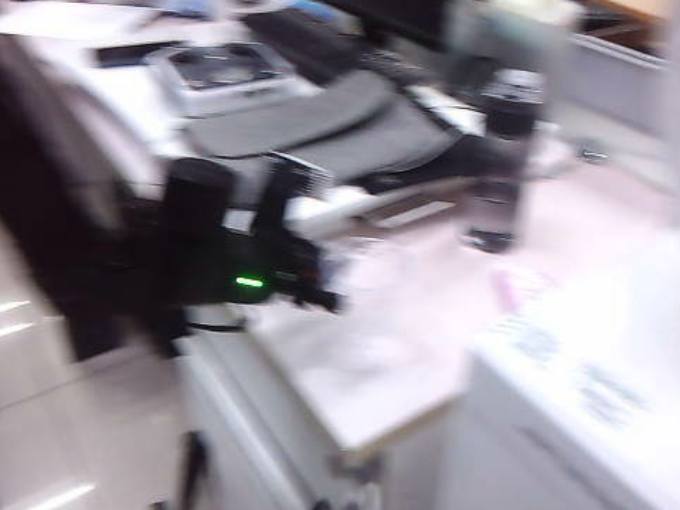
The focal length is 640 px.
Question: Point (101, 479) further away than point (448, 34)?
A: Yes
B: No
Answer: A

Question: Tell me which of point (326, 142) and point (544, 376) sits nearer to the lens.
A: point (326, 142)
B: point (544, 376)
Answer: B

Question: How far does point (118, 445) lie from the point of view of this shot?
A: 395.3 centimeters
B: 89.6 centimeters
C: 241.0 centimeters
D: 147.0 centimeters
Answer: D

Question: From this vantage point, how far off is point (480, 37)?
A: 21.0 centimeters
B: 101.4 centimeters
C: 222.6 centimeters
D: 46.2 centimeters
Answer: B

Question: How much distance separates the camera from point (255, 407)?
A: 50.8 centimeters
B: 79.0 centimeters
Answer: B

